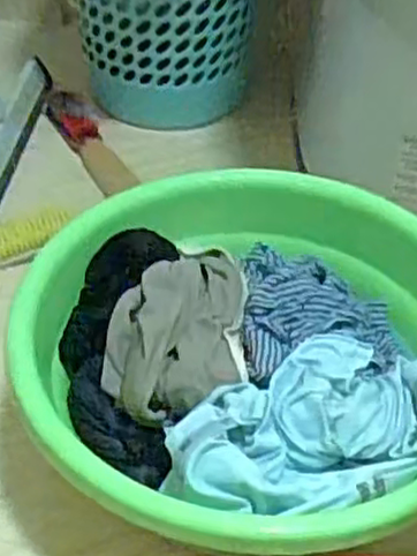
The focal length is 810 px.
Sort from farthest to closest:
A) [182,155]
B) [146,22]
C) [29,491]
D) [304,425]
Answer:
[182,155], [146,22], [29,491], [304,425]

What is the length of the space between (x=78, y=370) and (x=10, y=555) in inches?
5.89

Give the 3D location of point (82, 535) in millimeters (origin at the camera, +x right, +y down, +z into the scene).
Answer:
(-99, 201, 612)

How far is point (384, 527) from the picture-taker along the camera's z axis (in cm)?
48.2

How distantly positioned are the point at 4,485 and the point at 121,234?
0.734ft

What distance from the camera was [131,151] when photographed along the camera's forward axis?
971mm

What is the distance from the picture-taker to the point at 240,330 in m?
0.63

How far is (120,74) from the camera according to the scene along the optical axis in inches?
37.80

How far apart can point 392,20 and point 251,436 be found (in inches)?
17.43

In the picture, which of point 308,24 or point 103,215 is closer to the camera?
point 103,215

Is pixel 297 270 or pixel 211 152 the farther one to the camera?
pixel 211 152

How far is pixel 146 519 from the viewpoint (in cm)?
48.1

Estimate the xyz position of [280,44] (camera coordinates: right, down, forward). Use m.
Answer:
(0.080, -0.254, 0.962)

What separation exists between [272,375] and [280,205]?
18.5 cm

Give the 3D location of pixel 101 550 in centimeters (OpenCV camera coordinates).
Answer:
(-8.3, 21.0, 60.3)

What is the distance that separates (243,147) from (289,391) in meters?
0.52

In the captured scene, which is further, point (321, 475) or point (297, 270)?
point (297, 270)

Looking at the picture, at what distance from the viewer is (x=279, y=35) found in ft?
3.13

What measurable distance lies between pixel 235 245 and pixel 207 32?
0.955ft

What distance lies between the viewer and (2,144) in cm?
90.3

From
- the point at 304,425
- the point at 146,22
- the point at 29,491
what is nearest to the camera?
the point at 304,425

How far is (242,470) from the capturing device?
0.53 meters

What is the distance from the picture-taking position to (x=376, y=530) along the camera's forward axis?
1.578 feet
